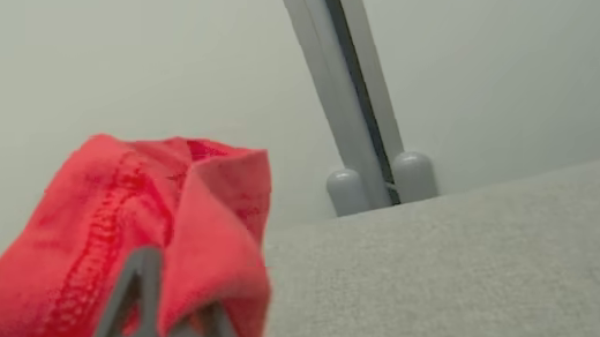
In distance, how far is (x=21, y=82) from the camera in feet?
2.083

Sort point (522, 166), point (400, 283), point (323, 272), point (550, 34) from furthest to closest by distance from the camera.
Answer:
point (522, 166) → point (550, 34) → point (323, 272) → point (400, 283)

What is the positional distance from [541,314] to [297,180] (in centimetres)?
43.1

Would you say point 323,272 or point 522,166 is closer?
point 323,272

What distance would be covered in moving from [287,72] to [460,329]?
402 mm

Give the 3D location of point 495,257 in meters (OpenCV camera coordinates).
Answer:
(0.092, 0.044, 0.294)

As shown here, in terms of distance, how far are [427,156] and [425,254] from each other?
34.3cm

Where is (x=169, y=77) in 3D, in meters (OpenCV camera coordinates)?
(-0.143, -0.101, 0.620)

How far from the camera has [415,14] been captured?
0.579 metres

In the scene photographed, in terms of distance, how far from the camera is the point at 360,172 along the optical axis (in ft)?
2.159

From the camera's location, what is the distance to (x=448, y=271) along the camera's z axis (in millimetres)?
294

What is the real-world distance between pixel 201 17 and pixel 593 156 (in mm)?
413

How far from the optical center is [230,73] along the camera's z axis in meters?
0.614

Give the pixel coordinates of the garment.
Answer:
(115, 226)

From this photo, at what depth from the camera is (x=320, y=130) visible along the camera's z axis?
63.8 centimetres

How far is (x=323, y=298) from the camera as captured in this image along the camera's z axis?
0.987 feet

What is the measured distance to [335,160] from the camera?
655mm

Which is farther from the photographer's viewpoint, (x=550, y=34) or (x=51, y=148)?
(x=51, y=148)
